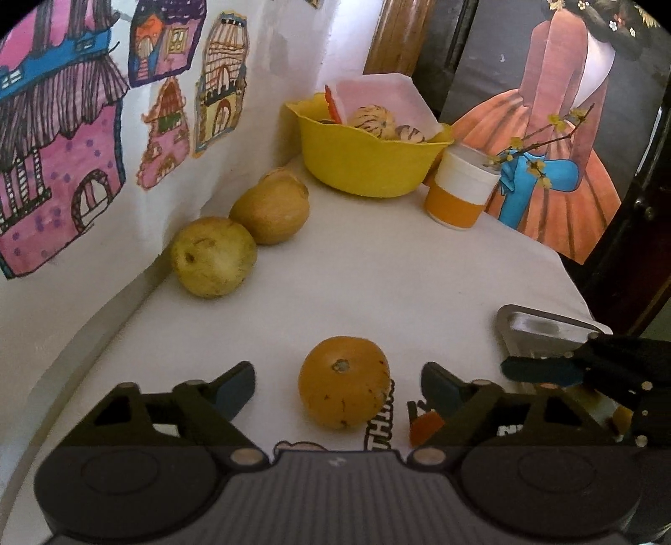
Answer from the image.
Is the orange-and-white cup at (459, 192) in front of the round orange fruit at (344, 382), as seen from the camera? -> No
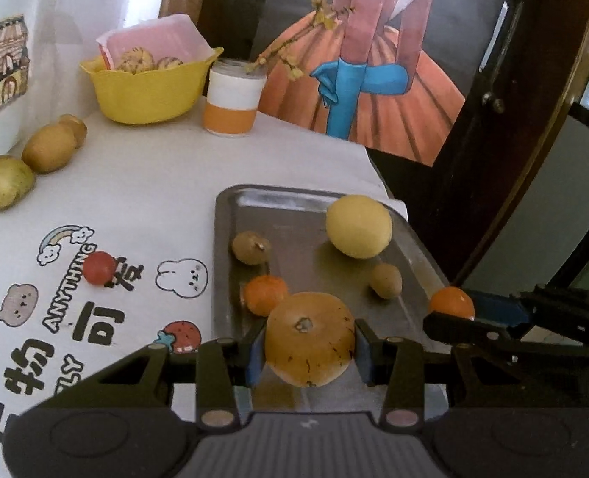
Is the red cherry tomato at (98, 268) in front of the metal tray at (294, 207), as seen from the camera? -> Yes
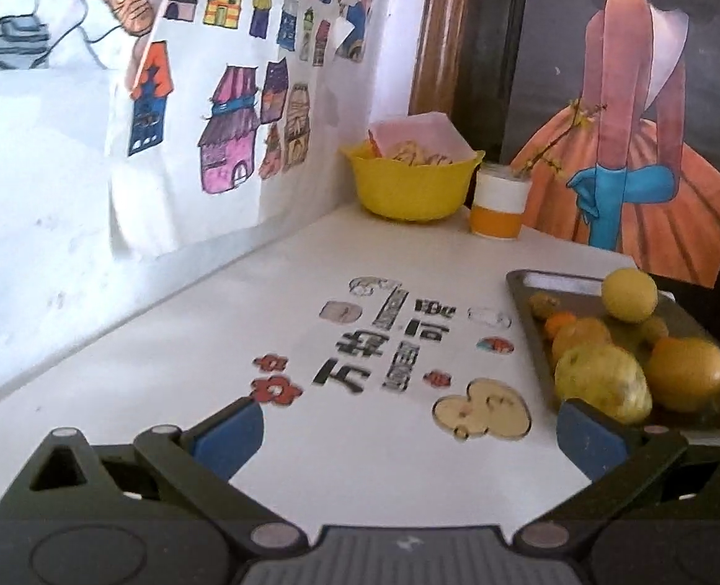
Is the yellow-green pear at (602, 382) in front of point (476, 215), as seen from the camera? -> Yes
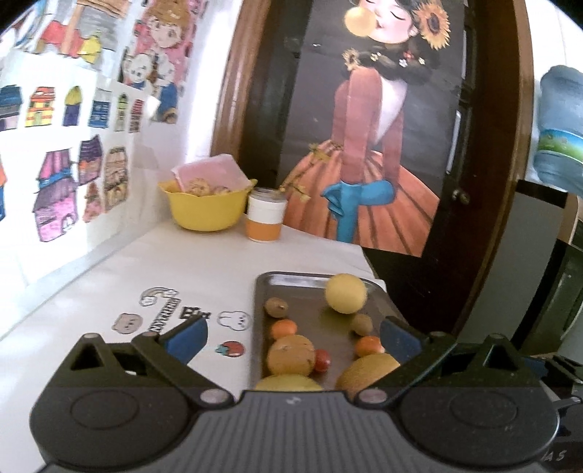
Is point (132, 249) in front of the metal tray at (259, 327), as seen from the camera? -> No
